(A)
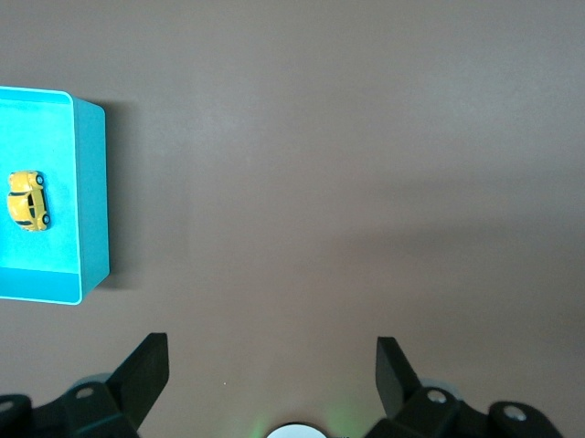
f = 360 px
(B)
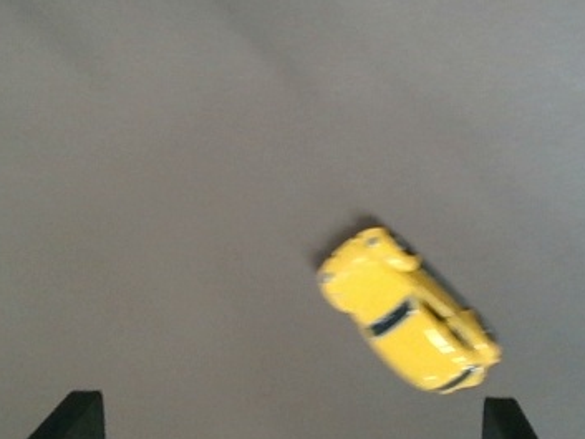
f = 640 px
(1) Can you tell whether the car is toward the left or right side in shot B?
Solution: Right
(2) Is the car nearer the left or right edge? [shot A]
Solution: Left
